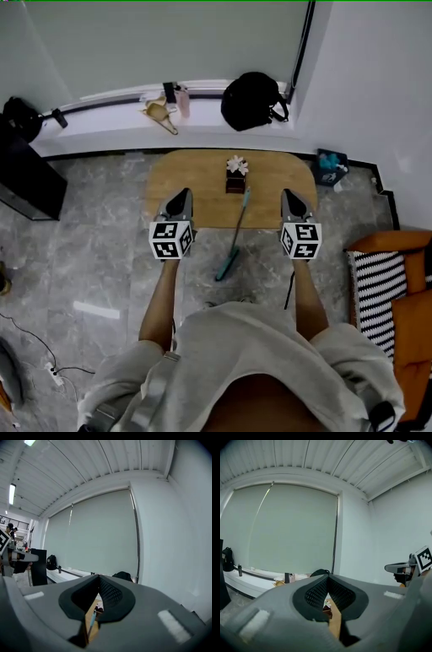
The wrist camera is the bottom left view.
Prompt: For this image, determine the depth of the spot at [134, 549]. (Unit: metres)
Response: 1.079 metres.

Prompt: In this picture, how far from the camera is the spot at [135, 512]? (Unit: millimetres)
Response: 1102 millimetres.

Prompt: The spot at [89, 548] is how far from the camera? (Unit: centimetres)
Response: 132.0 centimetres.

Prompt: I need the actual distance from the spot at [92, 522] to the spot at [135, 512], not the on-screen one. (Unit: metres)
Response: 0.944 metres.

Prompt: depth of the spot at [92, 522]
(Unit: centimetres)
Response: 135.5 centimetres.

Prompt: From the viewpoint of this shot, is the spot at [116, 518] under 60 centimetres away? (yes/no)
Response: No.

